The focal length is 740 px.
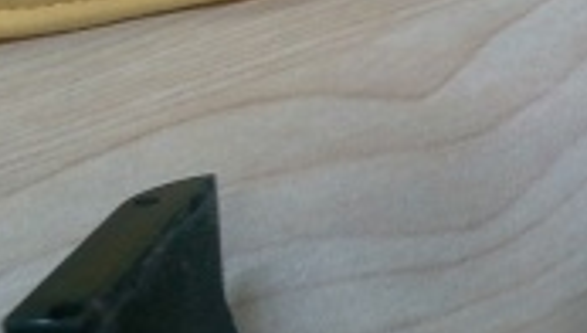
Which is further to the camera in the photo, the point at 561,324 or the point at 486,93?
the point at 486,93

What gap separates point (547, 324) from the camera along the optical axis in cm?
10.2

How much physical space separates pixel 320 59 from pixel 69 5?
0.143 feet

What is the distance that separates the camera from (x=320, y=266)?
0.363 ft

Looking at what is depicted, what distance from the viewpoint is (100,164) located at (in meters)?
0.124

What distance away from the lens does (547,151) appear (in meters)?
0.116

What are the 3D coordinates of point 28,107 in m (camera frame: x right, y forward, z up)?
(-0.043, 0.132, 0.010)

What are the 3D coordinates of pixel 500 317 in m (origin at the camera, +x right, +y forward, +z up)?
(0.030, 0.103, -0.022)

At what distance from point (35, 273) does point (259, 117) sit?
4.2 cm

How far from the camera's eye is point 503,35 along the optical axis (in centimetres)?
12.8

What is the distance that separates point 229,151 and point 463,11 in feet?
0.161

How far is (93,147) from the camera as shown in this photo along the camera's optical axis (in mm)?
126

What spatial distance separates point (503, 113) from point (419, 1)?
28 mm

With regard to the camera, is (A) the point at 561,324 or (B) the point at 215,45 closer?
(A) the point at 561,324

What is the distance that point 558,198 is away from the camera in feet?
0.365

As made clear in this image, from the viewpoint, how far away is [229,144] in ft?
0.405

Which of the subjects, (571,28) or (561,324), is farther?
(571,28)

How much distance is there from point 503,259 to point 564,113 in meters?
0.029

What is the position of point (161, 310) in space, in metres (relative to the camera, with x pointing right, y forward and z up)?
(-0.013, 0.075, -0.014)

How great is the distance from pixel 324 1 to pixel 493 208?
0.166ft

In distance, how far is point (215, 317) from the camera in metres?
0.088
